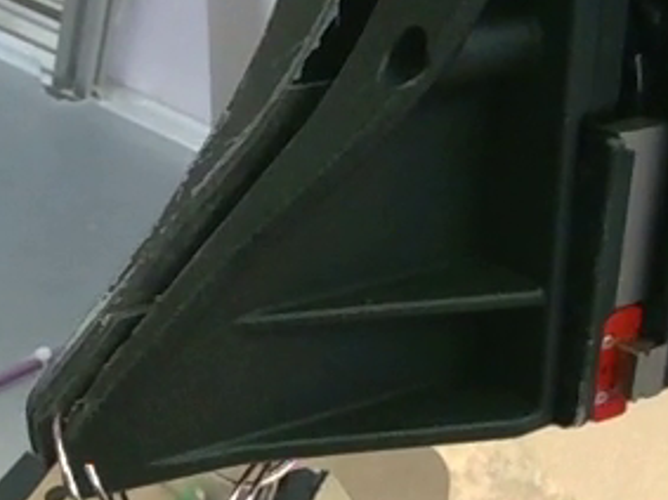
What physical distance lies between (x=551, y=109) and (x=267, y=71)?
1.77 inches

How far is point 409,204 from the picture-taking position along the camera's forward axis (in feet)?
0.54

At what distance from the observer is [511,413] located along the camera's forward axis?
0.17 m

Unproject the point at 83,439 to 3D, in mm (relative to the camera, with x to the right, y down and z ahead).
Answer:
(-38, 29, 152)

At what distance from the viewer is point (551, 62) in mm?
157

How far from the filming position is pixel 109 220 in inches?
25.42

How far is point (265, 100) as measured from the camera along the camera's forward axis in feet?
0.55

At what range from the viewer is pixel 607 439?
0.63 meters

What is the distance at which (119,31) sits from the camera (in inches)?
29.40

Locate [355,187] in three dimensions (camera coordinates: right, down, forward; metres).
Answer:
(0.003, -0.009, 0.159)

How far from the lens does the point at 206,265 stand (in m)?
0.15

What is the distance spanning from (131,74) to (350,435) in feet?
2.07

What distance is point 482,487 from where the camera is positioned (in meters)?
0.57

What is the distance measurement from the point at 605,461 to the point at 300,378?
0.48m

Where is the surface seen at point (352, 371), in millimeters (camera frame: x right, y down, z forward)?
(3, 20, 171)

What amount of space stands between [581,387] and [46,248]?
0.49 meters

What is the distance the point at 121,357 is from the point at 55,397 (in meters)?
0.01

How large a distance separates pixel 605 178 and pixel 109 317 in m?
0.08
